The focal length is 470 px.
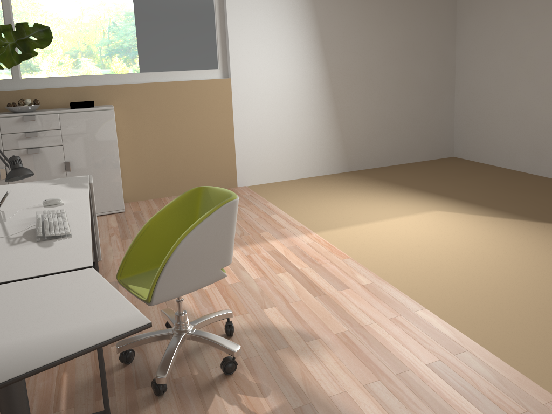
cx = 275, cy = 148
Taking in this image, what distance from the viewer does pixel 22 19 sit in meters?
4.74

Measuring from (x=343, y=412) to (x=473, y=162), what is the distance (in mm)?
5213

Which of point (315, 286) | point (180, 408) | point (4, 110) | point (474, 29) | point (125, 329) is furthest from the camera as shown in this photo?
point (474, 29)

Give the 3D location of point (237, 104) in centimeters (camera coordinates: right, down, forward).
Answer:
(-45, -52, 558)

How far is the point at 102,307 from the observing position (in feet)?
4.92

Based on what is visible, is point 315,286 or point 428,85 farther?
point 428,85

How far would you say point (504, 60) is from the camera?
5909 mm

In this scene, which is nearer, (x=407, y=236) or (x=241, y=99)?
(x=407, y=236)

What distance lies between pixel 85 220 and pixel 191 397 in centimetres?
99

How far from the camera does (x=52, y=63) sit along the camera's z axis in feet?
16.1

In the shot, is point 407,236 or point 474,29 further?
point 474,29

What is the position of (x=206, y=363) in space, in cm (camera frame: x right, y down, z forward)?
(-34, 105, 232)

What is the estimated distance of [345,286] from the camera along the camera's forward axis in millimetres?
3057

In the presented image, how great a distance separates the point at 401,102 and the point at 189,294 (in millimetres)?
4369

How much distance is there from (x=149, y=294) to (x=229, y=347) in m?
0.48

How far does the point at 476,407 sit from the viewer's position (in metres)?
1.95

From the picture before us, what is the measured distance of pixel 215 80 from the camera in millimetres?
5440

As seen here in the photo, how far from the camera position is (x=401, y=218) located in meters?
4.34

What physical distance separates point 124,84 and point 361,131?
120 inches

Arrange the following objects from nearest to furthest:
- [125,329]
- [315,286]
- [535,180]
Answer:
[125,329], [315,286], [535,180]

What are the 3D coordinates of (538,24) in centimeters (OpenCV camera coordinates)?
(300, -141, 542)

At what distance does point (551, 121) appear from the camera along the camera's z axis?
5.39m

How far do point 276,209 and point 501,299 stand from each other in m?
2.39
